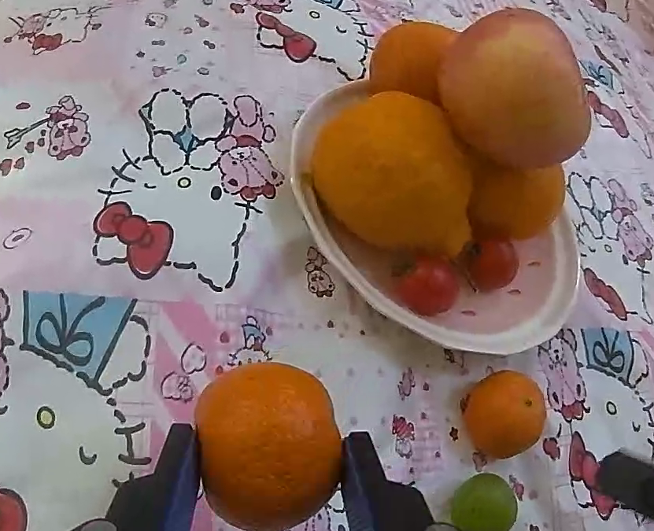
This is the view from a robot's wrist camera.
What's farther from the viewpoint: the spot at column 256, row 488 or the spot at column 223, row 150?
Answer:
The spot at column 223, row 150
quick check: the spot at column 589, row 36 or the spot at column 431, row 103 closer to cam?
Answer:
The spot at column 431, row 103
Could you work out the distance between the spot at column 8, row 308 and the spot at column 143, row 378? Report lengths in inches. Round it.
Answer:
3 inches
